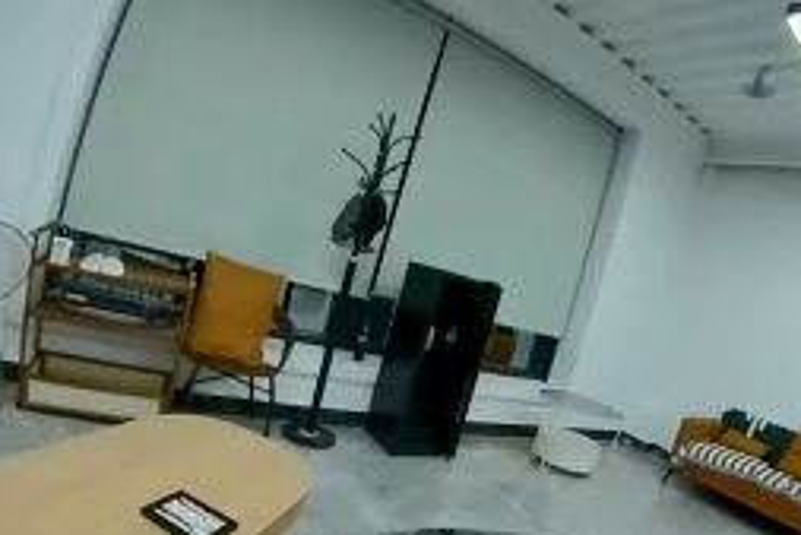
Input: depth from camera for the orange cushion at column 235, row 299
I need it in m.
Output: It's about 2.258 metres away.
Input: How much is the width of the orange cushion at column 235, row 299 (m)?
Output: I'd put it at 0.371 metres.
